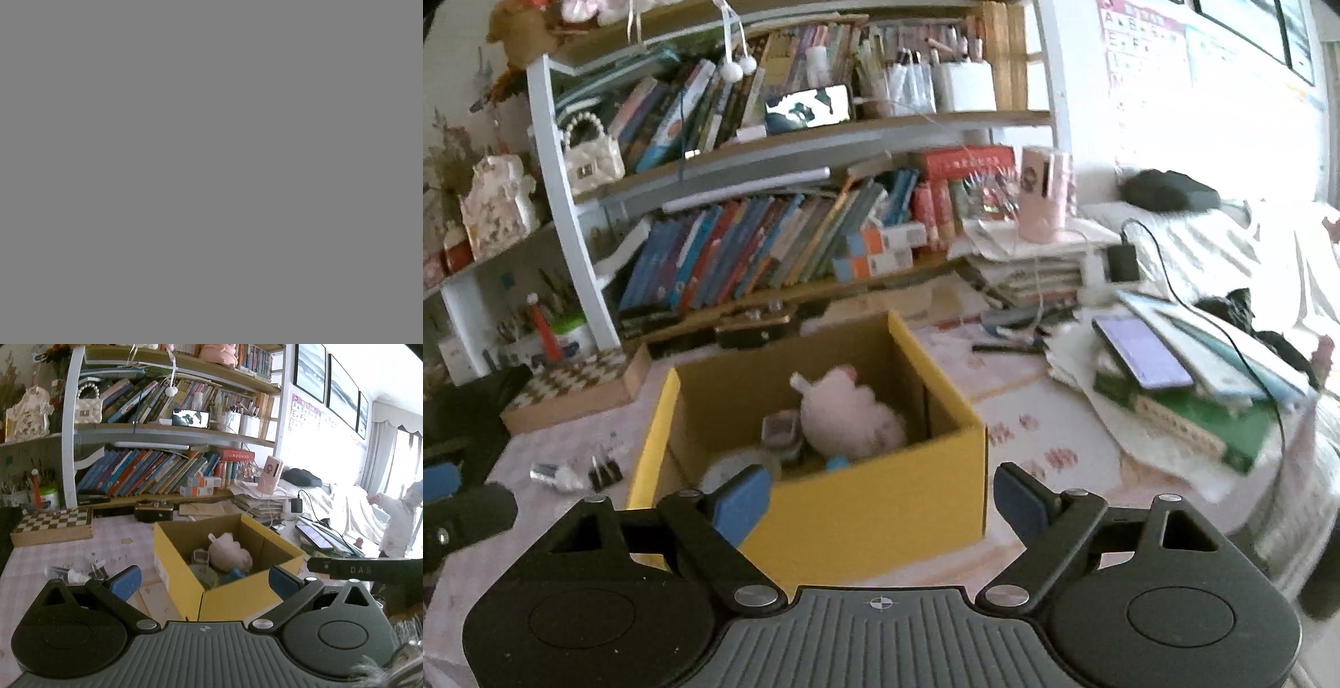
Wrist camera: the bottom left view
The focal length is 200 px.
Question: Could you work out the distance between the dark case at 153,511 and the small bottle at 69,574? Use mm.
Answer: Roughly 357 mm

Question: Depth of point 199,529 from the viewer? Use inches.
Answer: Roughly 18.1 in

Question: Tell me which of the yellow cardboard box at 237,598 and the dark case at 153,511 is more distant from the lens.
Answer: The dark case

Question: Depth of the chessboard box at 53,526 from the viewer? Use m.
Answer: Roughly 0.450 m

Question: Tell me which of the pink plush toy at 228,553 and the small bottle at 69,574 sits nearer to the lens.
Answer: The small bottle

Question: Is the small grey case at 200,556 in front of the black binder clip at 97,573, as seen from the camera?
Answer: No

